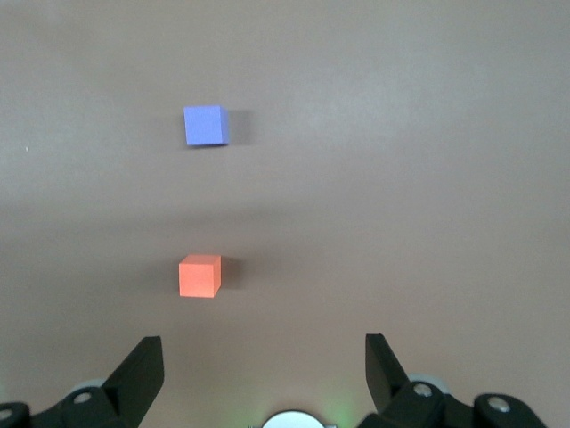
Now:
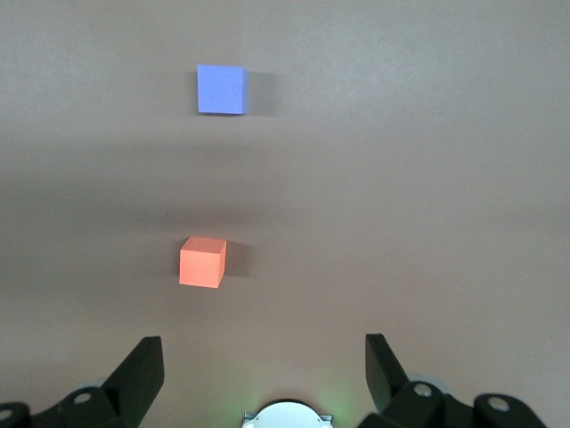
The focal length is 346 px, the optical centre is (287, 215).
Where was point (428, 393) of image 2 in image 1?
on the gripper
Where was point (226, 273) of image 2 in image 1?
[223, 285]
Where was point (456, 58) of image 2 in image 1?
[399, 82]
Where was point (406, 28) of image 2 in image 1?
[353, 62]
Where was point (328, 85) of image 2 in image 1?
[294, 114]
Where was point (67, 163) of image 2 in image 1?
[84, 199]
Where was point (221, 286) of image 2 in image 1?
[218, 296]
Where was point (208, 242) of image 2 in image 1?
[205, 257]
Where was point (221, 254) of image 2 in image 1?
[215, 266]
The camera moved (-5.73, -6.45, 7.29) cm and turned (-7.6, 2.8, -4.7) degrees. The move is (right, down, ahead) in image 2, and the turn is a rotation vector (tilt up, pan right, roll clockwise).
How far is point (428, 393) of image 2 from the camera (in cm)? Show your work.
Same point in image 1: it moves with the camera, so can't triangulate
Estimated depth ≈ 10.1 cm
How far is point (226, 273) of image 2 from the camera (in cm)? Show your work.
Same point in image 1: (223, 285)
Lens distortion: small
With the camera's turn undone = (223, 285) rotated by (7.6, -2.8, 4.7) degrees = (203, 233)
Disparity in y = 233 − 273 = -40 px
Pixels from centre = 233 − 215 = 18 px
Depth = (focal length × move down − pixels from centre × move ahead) ÷ disparity = (346 × (-6.45) − 18 × 7.29) ÷ (-40) = (-2231.7 − 131.22) ÷ (-40) = -2362.92 ÷ (-40) = 59.1 cm
